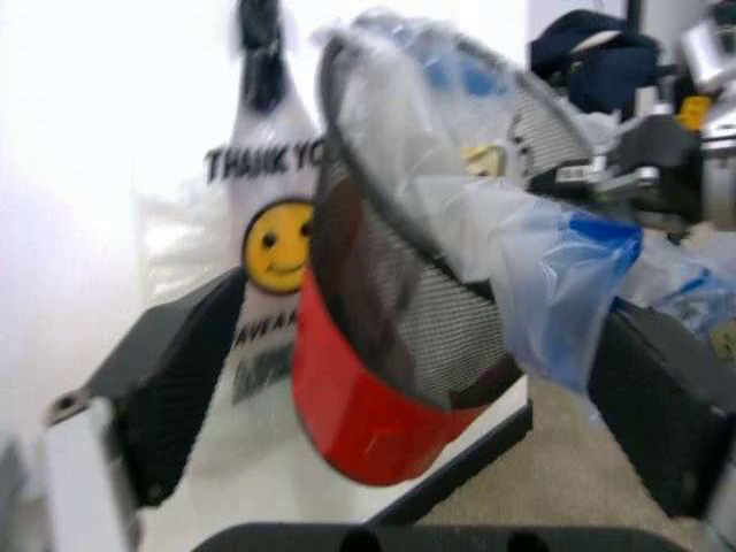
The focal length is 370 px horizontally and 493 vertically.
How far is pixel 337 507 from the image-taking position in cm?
56.2

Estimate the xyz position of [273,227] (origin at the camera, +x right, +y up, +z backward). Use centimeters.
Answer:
(-11.2, 4.8, -44.4)

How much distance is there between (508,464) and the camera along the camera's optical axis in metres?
0.741

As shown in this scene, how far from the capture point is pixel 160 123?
383 mm

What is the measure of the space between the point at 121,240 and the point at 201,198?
0.085 metres

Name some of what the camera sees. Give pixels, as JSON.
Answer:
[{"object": "bag", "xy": [541, 248]}]

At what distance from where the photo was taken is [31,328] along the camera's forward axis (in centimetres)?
34.7

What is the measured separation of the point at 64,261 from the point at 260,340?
199 mm

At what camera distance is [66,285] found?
14.08 inches

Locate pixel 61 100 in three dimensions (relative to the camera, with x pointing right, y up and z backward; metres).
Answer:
(-0.283, 0.126, -0.340)

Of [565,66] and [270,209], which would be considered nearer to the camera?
[270,209]

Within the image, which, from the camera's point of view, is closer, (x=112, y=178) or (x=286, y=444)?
(x=112, y=178)

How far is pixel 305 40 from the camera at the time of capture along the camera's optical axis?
0.456m

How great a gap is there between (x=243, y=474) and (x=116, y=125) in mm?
331

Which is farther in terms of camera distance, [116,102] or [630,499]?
[630,499]

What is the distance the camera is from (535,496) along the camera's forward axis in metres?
0.672

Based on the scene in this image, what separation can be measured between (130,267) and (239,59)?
0.673 feet

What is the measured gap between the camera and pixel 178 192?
1.245 feet
